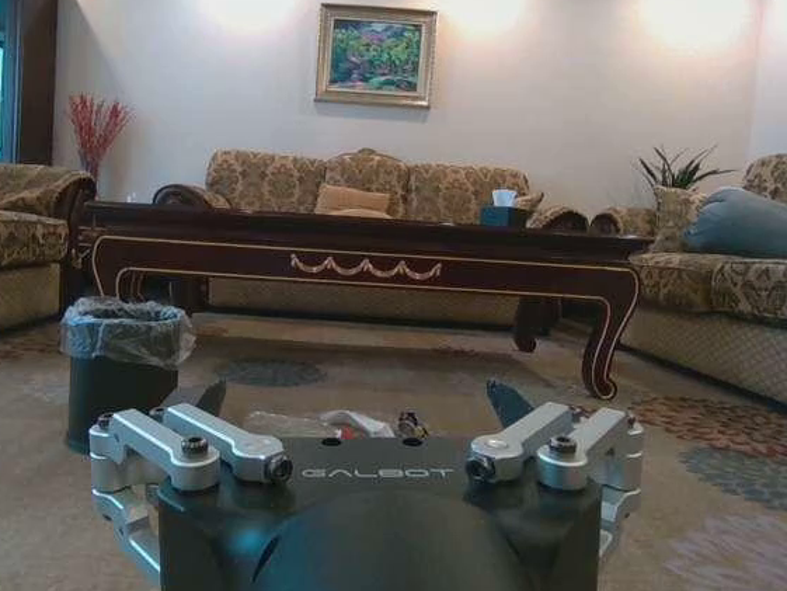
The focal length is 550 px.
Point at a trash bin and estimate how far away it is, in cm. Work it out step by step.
Position in the image: (124, 347)
Endpoints: (70, 375), (177, 375)
Size in pixels = 177 - 70 = 107 px
Actual size ~ 20.4 cm
Distance from the camera = focal length * actual size / size in pixels = 550 * 20.4 / 107 = 104.9 cm
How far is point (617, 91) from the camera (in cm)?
373.3
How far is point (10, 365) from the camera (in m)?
1.65
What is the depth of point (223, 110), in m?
3.77
